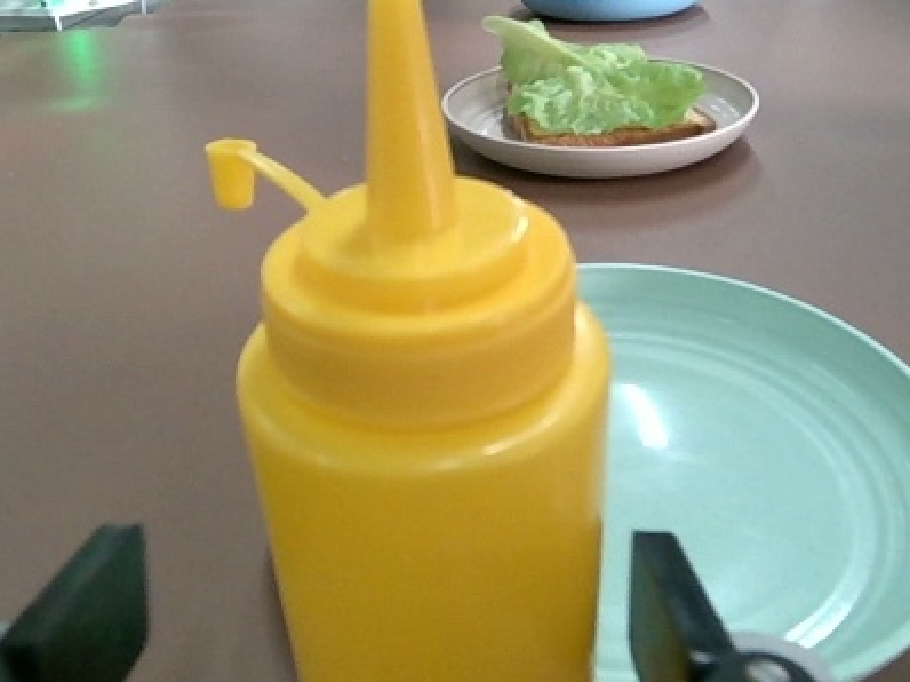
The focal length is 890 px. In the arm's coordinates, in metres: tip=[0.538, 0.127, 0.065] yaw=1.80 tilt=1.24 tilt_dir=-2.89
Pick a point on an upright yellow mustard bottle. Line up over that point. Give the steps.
Upright yellow mustard bottle: pixel (428, 458)
Spot straight below the gripper: below the picture
Error right in the picture ≈ 0.012 m
Error up in the picture ≈ -0.048 m (measured in the arm's xy plane; from this camera angle, the point appears above the landing spot)
Picture right, in the arm's axes = (cos(yaw), sin(yaw)) = (cos(1.80), sin(1.80)) = (-0.227, 0.974)
Picture up, in the arm's axes = (-sin(yaw), cos(yaw)) = (-0.974, -0.227)
Move = error right × picture right + error up × picture up = 0.012 × (-0.227, 0.974) + (-0.048) × (-0.974, -0.227) = (0.044, 0.023) m
Target = tip + move = (0.538, 0.127) + (0.044, 0.023) = (0.582, 0.150) m
Length of the move = √(0.044² + 0.023²) = 0.050 m
Lined up already (within 0.02 m)? 0.050 ≥ 0.02, so no
